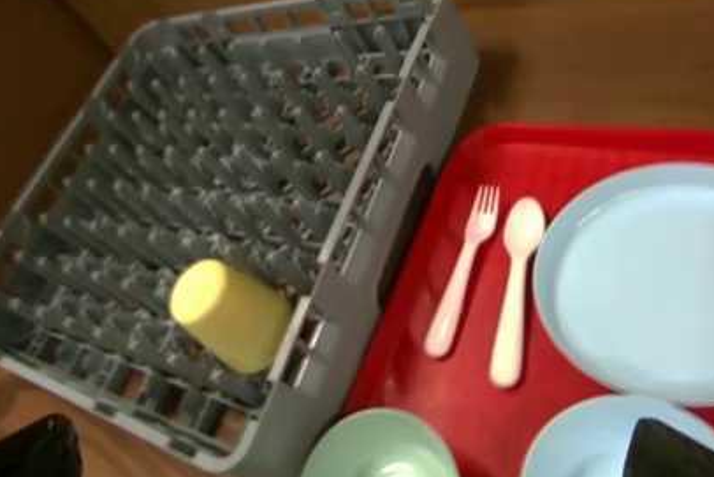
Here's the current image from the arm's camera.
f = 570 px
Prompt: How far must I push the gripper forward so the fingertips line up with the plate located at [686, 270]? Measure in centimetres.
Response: 29 cm in the pointing direction.

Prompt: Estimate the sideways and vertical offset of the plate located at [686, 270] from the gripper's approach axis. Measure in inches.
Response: Move the gripper 9 in to the right and 5 in down.

